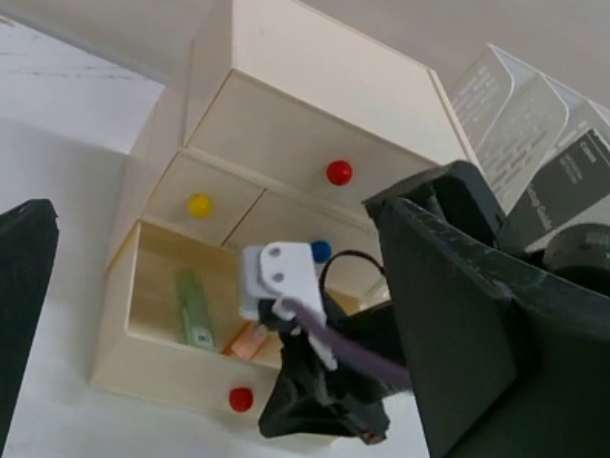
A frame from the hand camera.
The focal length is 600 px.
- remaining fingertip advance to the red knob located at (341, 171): 183 millimeters
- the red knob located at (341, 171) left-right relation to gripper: right
